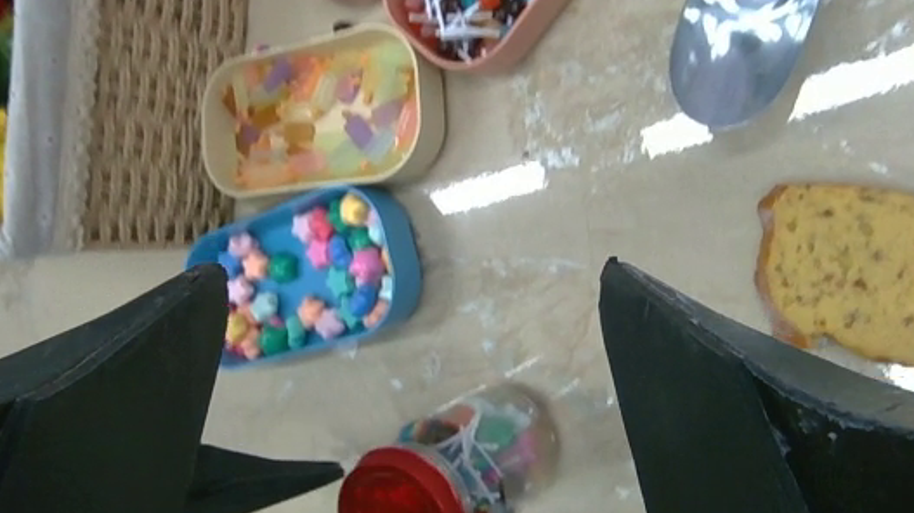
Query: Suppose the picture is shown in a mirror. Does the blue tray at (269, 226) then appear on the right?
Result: yes
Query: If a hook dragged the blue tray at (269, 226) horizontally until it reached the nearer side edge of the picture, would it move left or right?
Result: left
